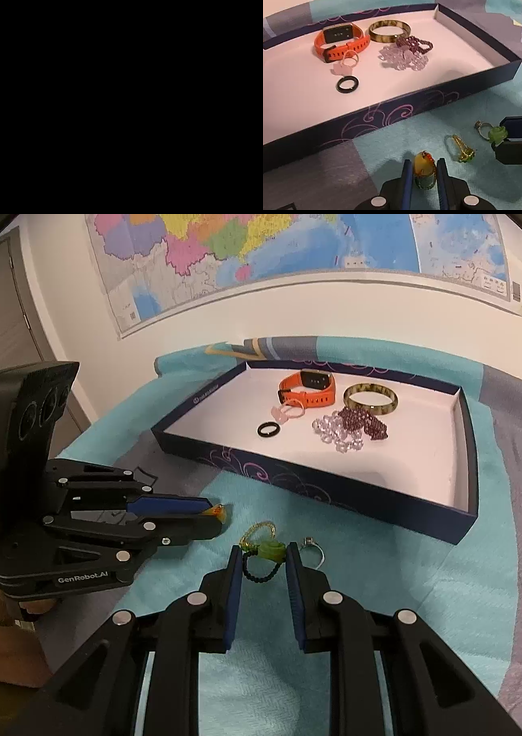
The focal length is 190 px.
> Distance of the yellow amber pendant at pixel [424, 169] from the lens in cm?
around 11.7 cm
> Which one is deeper in the image, the spot at pixel [443, 18] or the spot at pixel [273, 171]?
the spot at pixel [443, 18]
> Measure how far the navy tray at pixel [360, 127] and the yellow amber pendant at pixel [424, 169] are from each other. Answer in cm.
around 5.7 cm
> Compute the depth of the navy tray at pixel [360, 127] in camera coordinates. Answer in cm.
around 14.2 cm
> Which of these two is further from the camera: the spot at pixel [456, 207], the spot at pixel [368, 79]?
the spot at pixel [368, 79]
> What's the depth of the spot at pixel [290, 99] in this frame in cm?
around 17.8 cm
> distance camera the spot at pixel [492, 152]
Answer in cm.
around 13.7 cm
> So how far is the spot at pixel [443, 18] from the spot at pixel [368, 79] in cm?
around 18.8 cm
